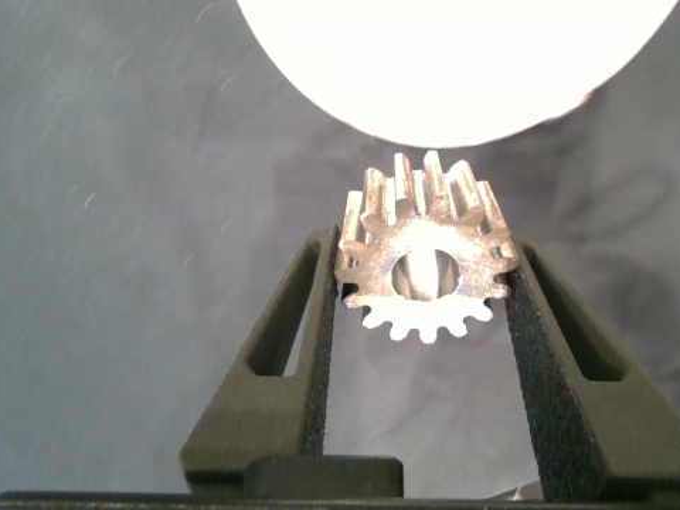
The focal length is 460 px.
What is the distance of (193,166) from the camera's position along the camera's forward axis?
0.583ft

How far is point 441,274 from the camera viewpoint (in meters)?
0.11

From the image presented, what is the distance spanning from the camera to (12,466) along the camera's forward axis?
278 mm

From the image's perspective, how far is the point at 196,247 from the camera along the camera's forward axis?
0.641ft

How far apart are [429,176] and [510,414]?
0.18 metres

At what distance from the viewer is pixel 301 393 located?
73 millimetres

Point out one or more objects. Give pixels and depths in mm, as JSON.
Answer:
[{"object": "smaller gear", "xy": [425, 255], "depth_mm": 107}]

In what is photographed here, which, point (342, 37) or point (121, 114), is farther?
point (121, 114)

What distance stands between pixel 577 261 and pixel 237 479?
0.17 meters

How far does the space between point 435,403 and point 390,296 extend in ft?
0.49

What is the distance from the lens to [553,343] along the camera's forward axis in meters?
0.08

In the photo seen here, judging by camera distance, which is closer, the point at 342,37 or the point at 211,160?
the point at 342,37

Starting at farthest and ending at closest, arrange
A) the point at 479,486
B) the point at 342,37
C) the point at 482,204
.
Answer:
1. the point at 479,486
2. the point at 342,37
3. the point at 482,204

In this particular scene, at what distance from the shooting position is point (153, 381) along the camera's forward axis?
0.776 feet

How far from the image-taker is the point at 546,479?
0.09 metres

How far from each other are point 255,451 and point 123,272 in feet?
0.53

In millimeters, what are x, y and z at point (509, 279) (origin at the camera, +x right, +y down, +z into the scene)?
(40, 6, 106)

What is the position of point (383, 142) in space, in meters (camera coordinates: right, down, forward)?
(0.016, -0.041, 0.168)
